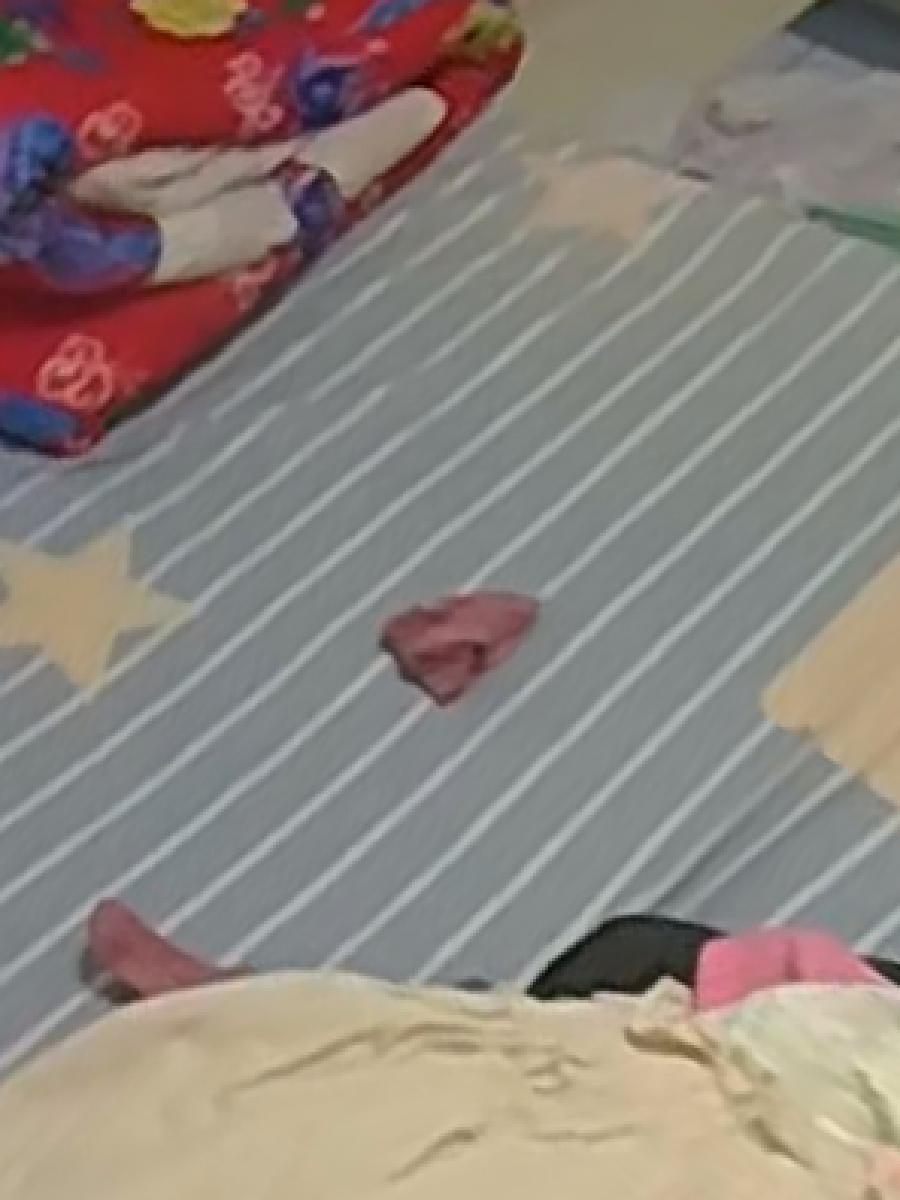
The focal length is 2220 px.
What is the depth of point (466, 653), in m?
1.427
